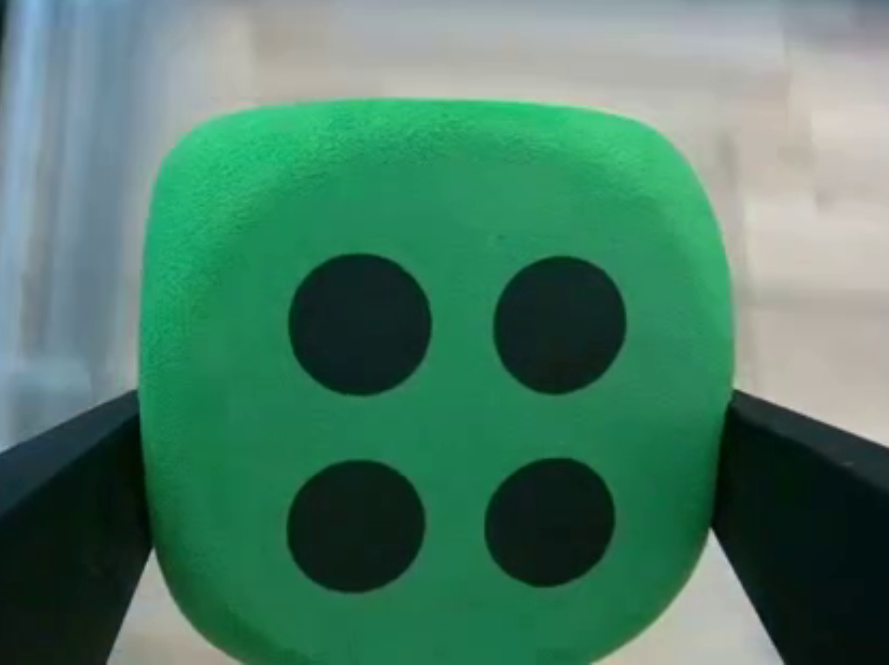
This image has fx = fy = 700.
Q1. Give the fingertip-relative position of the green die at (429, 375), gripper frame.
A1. Left 0.003 meters, up 0.017 meters and back 0.022 meters.

